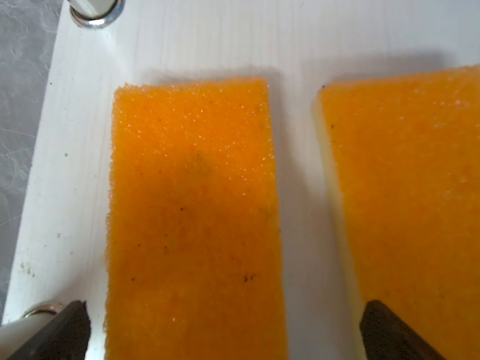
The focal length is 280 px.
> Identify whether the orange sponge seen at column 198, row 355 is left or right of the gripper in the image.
Left.
